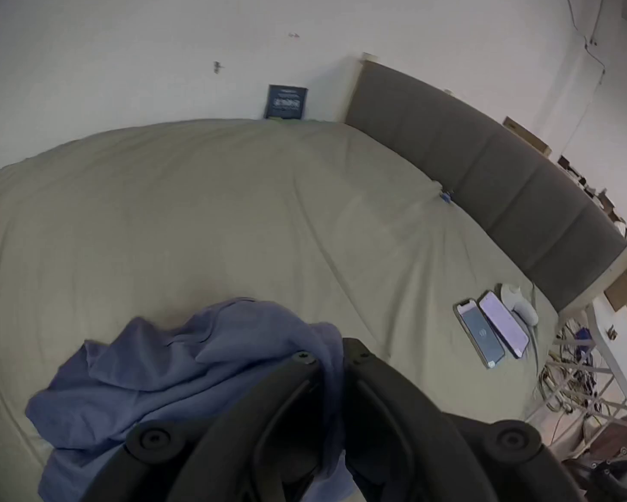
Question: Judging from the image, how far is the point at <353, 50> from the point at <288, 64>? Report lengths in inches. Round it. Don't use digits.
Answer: twelve inches

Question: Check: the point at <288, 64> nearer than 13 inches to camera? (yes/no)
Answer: no

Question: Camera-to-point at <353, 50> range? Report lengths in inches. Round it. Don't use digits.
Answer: thirty-three inches

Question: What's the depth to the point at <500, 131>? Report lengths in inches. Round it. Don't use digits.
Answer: nineteen inches

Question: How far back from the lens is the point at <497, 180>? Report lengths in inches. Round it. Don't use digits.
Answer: twenty inches

